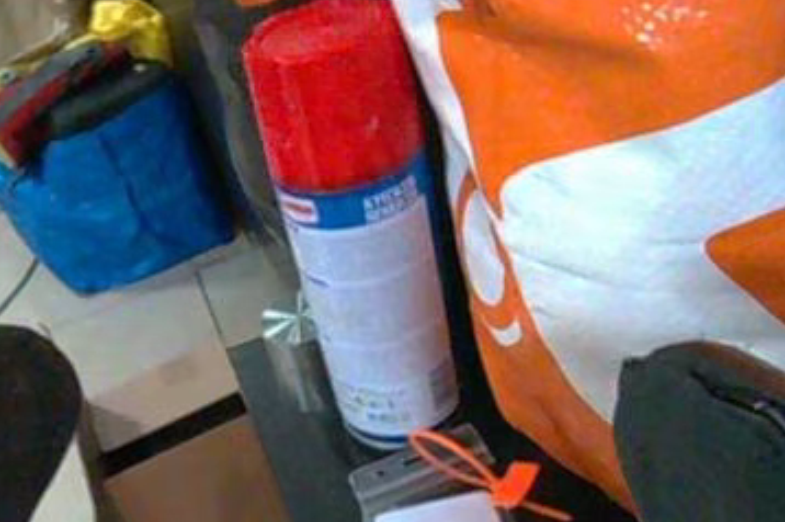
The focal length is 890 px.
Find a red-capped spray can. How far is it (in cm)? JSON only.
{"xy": [330, 69], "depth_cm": 29.6}
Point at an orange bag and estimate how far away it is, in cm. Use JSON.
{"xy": [680, 3], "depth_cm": 20.5}
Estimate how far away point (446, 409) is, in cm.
39.8
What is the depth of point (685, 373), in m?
0.088
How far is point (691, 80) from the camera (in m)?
0.212
